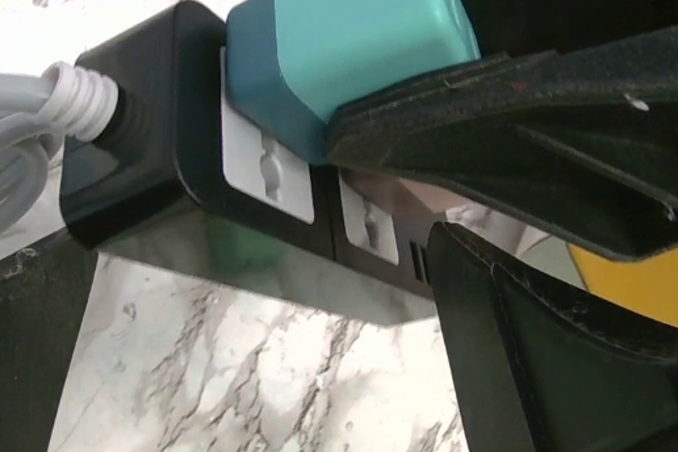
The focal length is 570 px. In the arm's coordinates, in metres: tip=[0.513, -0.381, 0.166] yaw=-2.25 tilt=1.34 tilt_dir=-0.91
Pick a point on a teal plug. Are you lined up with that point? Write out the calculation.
Teal plug: at (358, 25)
Spot straight below the gripper: (264, 235)
Error right in the image ≈ -0.027 m (measured in the arm's xy plane; from this camera angle, the point appears right of the landing spot)
Error up in the image ≈ 0.024 m
Image right, in the arm's axes = (cos(yaw), sin(yaw)) = (cos(-2.25), sin(-2.25)) = (-0.628, -0.778)
Image up, in the arm's axes = (-sin(yaw), cos(yaw)) = (0.778, -0.628)
Move = error right × image right + error up × image up = -0.027 × (-0.628, -0.778) + 0.024 × (0.778, -0.628) = (0.036, 0.006) m
Target = tip + move = (0.513, -0.381) + (0.036, 0.006) = (0.549, -0.375) m
Length of the move = √(0.036² + 0.006²) = 0.036 m
Lined up (within 0.02 m)? 0.036 ≥ 0.02, so no
